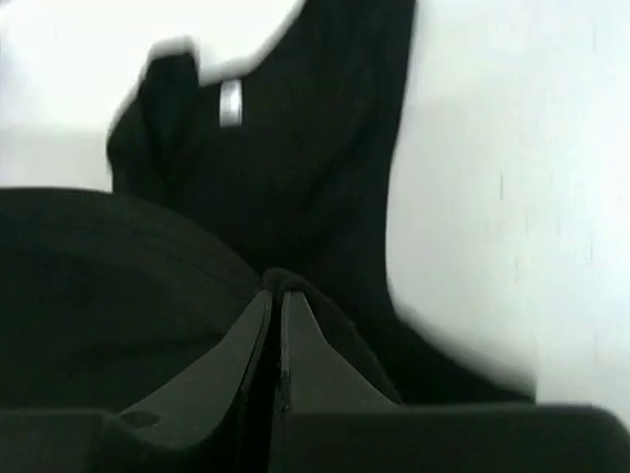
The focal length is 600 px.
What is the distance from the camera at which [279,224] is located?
0.370 metres

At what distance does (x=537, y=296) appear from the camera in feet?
0.929

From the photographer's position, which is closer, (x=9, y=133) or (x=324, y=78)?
(x=324, y=78)

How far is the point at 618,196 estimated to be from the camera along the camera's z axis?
267 mm

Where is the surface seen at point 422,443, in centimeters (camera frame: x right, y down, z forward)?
(0.6, 1.1, 3.3)

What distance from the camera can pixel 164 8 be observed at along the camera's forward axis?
0.458m

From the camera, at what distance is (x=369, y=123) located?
33.7 cm

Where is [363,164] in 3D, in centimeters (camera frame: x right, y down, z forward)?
(2.7, -4.1, 33.9)

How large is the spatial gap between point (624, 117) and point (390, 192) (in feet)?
0.390

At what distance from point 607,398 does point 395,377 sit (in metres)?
0.099

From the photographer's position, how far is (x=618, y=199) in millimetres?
267

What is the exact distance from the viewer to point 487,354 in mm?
294

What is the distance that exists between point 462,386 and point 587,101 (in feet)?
0.481

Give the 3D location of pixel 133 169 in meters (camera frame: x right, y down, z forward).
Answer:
(-0.134, -0.050, 0.439)

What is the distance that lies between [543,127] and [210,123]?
0.725 ft

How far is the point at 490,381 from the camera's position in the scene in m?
0.291

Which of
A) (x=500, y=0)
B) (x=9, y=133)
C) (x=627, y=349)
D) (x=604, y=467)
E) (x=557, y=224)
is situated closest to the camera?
(x=604, y=467)

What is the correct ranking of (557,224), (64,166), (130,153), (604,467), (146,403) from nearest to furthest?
(604,467), (146,403), (557,224), (130,153), (64,166)

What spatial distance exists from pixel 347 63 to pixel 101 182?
0.242m

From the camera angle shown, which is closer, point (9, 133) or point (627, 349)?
point (627, 349)

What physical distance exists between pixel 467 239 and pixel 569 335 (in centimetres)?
6.6

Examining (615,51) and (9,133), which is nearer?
(615,51)

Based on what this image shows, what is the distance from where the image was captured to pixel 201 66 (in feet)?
1.402
